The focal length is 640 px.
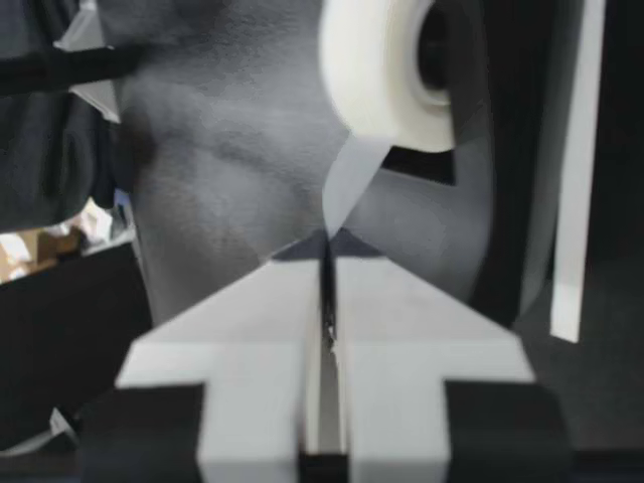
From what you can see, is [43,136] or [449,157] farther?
[43,136]

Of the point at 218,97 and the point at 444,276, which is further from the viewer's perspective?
the point at 218,97

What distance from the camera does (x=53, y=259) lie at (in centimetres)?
193.2

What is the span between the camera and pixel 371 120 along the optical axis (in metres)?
0.16

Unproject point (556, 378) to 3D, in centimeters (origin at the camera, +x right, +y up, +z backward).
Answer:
(8.1, -4.3, -21.7)

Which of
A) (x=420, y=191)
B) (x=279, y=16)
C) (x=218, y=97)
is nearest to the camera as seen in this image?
(x=420, y=191)

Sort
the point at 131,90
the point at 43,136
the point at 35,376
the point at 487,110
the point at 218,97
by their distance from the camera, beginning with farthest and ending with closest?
the point at 35,376
the point at 43,136
the point at 131,90
the point at 218,97
the point at 487,110

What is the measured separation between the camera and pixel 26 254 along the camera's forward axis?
188.2 cm

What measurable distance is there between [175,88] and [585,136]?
0.23 meters

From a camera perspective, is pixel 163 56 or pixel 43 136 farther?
pixel 43 136

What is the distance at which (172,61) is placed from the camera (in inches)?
13.28

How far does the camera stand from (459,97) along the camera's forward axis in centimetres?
16.1

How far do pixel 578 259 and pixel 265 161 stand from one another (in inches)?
6.12

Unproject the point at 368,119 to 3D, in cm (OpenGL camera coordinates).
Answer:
(1.2, 3.2, -15.7)

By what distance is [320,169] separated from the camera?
27.4 centimetres

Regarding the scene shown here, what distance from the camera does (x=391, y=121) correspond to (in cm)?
15.4

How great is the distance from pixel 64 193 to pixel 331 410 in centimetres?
47.8

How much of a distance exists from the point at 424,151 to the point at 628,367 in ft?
0.30

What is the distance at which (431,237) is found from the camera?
0.19m

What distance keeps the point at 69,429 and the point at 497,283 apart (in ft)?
1.97

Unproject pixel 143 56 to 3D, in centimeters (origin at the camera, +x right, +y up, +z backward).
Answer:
(-9.8, 10.9, -35.9)

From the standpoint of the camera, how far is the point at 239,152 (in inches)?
12.47

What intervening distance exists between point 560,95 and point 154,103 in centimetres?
25.2
